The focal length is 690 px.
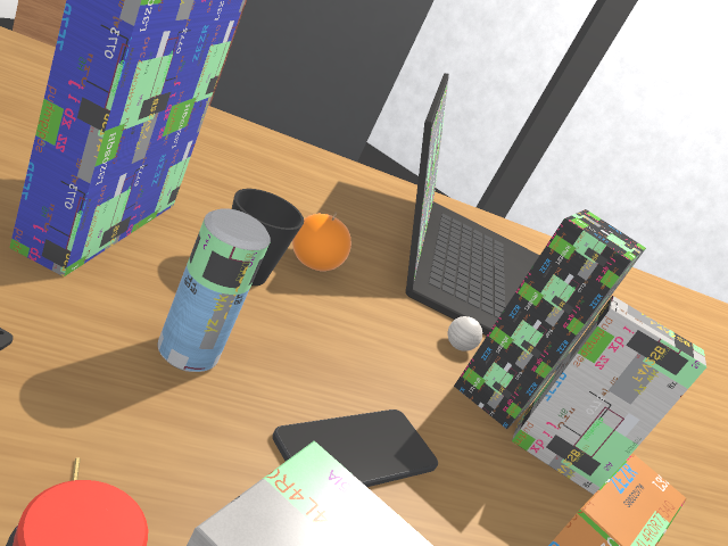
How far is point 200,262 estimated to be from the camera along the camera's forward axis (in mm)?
523

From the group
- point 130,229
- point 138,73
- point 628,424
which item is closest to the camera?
point 138,73

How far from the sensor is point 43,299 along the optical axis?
56.8cm

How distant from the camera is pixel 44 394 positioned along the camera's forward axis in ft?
1.606

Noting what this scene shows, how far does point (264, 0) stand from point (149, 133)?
2.358 m

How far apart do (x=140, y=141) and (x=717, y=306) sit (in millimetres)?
1225

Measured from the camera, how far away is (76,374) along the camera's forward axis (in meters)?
0.517

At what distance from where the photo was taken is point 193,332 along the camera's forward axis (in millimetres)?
547

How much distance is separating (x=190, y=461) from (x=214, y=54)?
1.284 ft

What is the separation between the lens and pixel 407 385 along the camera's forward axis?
0.694 metres

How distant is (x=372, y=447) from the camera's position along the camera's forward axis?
22.85 inches

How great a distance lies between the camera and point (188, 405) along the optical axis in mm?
541

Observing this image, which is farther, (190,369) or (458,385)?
(458,385)

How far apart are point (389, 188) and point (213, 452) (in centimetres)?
70.5

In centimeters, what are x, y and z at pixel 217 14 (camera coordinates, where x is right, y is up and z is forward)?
(-13.4, 23.7, 63.1)

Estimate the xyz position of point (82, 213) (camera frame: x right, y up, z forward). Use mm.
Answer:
(-234, 50, 573)

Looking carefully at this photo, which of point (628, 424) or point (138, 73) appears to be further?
point (628, 424)
